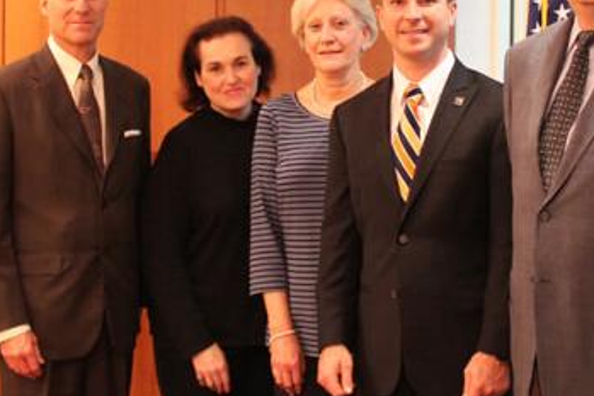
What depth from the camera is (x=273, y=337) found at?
3704 mm

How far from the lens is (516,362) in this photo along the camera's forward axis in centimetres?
309

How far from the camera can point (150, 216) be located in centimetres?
394

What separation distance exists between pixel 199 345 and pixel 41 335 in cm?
40

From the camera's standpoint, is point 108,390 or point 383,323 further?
point 108,390

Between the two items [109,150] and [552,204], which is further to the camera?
[109,150]

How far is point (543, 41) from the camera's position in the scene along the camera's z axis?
3096mm

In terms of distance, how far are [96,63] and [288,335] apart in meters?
0.91

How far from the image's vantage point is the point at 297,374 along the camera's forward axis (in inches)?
144

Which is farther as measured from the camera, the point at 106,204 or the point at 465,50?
the point at 465,50

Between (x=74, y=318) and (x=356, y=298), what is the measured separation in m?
0.83

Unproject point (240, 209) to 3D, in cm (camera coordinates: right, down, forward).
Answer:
(-15, 3, 394)

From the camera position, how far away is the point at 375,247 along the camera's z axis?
3.36 m

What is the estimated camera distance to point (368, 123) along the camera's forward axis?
339cm

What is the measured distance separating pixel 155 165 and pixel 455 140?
101cm

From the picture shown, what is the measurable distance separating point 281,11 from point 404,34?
4.03 meters

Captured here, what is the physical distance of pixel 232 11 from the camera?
23.6 feet

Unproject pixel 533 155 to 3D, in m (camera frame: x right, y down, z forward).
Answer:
(0.48, -0.09, 2.99)

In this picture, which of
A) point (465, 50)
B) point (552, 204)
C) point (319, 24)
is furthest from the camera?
point (465, 50)

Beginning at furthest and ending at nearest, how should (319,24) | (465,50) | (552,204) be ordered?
1. (465,50)
2. (319,24)
3. (552,204)

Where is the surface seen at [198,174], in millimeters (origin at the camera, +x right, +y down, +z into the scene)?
(-259, -64, 3938)

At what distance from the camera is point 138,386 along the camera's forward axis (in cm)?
473

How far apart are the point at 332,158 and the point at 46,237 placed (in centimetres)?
86
